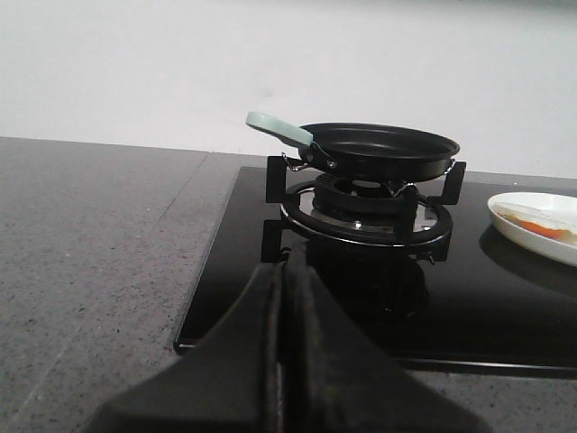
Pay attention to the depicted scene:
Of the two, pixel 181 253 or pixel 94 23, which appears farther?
pixel 94 23

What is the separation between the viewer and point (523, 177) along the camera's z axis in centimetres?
73.4

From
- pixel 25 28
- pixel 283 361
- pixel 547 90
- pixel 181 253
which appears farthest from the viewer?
pixel 547 90

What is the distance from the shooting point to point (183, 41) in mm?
674

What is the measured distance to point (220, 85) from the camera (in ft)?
2.289

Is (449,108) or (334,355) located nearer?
(334,355)

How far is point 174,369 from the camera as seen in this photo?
0.068m

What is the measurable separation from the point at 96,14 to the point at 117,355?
0.577 m

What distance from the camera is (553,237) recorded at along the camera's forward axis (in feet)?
1.368

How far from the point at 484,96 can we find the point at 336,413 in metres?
0.752

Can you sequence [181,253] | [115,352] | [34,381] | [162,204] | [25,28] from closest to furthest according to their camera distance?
1. [34,381]
2. [115,352]
3. [181,253]
4. [162,204]
5. [25,28]

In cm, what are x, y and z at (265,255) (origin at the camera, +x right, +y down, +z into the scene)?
(-2.0, 5.0, 37.0)

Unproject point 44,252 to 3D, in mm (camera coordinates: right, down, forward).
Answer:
(-196, 44, 357)

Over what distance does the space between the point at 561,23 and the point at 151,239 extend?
684mm

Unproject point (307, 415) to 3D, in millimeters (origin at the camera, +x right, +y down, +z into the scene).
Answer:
(3, 32, 66)

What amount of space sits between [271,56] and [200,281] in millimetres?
459

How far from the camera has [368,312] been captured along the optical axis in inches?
11.75

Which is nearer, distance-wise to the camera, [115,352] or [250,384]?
[250,384]

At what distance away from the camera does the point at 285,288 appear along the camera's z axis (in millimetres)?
117

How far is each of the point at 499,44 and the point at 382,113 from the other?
203 mm

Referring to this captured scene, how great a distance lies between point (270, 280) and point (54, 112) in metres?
0.715

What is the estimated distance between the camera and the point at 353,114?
72.0cm

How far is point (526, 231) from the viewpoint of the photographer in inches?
15.70
